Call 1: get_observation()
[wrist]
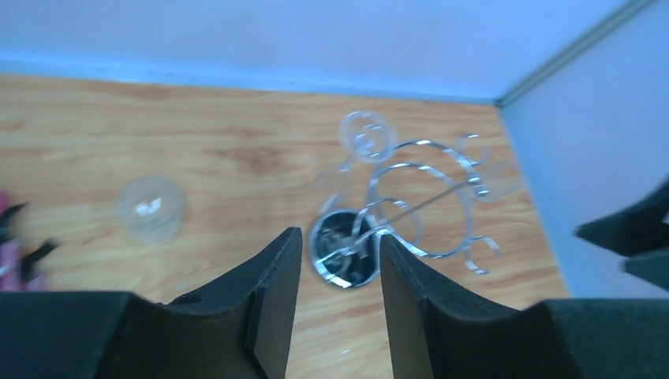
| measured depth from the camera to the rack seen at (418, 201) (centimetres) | 70.0 |
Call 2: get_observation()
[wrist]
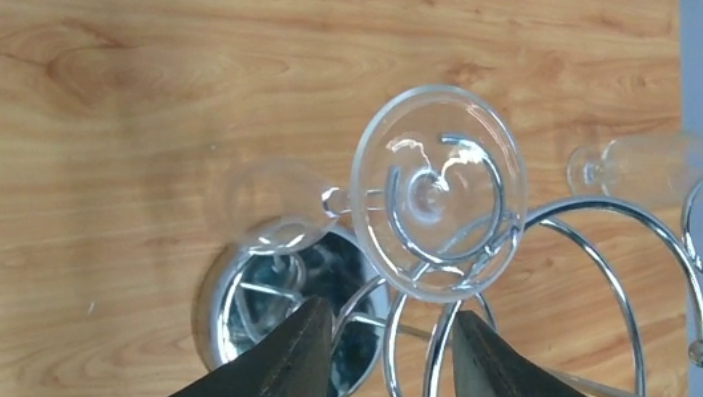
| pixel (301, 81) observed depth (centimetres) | 42.6 |
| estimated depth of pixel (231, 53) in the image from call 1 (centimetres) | 59.9 |
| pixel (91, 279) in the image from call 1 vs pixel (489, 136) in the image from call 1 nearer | pixel (91, 279) in the image from call 1 |
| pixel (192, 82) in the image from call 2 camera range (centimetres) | 38.5 |
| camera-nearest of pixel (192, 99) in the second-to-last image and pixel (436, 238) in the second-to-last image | pixel (192, 99) in the second-to-last image |
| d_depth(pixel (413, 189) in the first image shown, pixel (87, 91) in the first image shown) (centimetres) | 18.5 |
